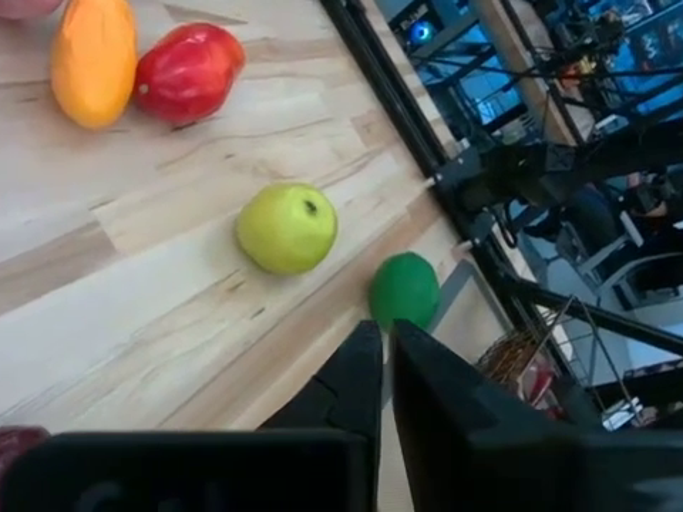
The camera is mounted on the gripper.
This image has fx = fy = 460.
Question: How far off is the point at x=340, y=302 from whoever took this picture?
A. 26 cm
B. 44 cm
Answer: B

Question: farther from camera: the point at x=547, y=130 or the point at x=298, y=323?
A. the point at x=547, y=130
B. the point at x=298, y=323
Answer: A

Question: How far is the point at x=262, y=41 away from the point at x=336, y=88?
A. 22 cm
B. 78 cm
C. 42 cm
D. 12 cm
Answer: D

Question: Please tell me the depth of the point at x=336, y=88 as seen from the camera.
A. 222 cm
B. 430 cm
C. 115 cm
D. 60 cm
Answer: D

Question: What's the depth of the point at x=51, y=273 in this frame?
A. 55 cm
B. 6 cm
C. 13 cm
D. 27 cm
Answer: D

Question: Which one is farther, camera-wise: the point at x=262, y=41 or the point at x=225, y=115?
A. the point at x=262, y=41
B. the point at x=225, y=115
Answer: A

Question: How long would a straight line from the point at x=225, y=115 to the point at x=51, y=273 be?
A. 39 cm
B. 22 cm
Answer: B

